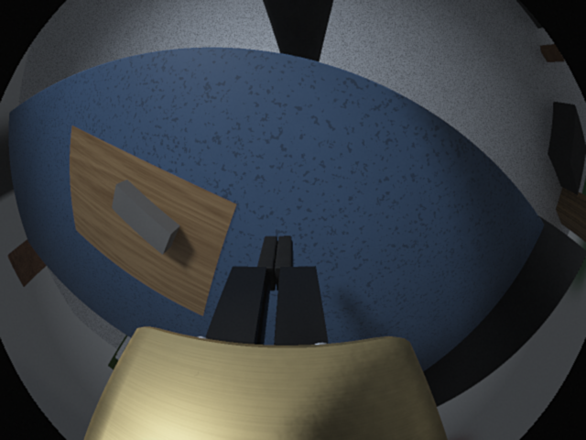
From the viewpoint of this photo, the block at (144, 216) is 17.2 cm away.
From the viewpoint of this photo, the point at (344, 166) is 16.3 cm away.
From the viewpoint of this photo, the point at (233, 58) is 12.5 cm away.
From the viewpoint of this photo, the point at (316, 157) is 16.1 cm away.
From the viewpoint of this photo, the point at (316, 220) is 18.6 cm away.
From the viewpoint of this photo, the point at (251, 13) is 47.9 cm away.
